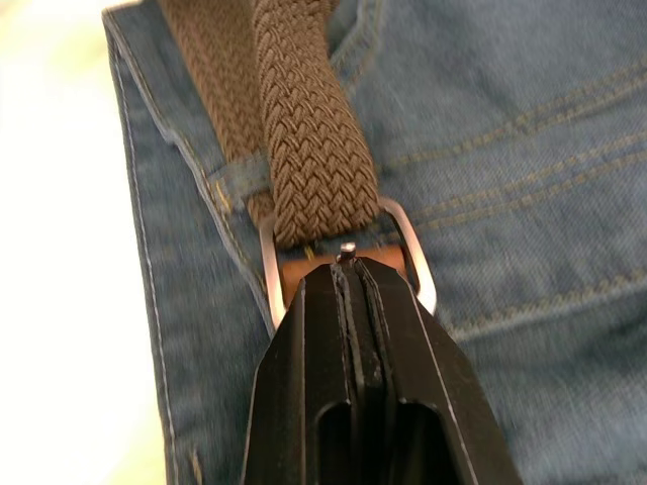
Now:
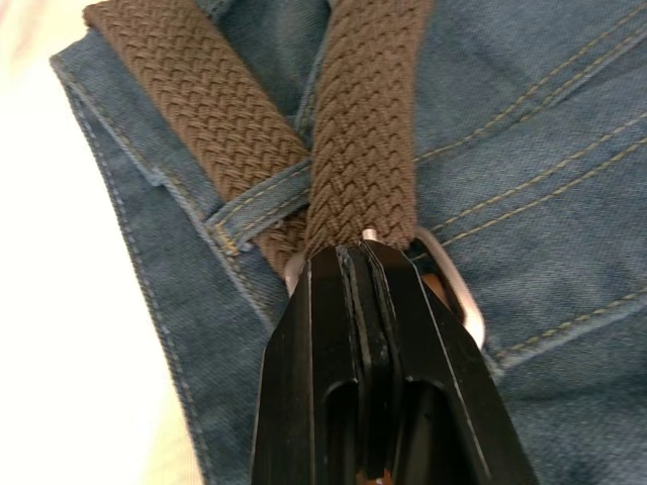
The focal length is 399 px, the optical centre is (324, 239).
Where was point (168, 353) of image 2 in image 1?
[155, 315]
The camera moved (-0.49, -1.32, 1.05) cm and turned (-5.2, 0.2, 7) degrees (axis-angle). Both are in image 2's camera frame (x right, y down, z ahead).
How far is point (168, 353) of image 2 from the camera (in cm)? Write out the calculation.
Match in image 1: (155, 315)
Lens distortion: small
Without the rotation = (155, 315) rotated by (5.2, -0.2, -7) degrees = (164, 298)
Shift in y = 298 - 353 = -55 px
Pixels from centre = 298 - 239 = 59 px
Depth = (focal length * move down - pixels from centre * move ahead) / shift = (399 * (-1.32) - 59 * 1.05) / (-55) = (-526.68 - 61.95) / (-55) = -588.63 / (-55) = 10.7 cm
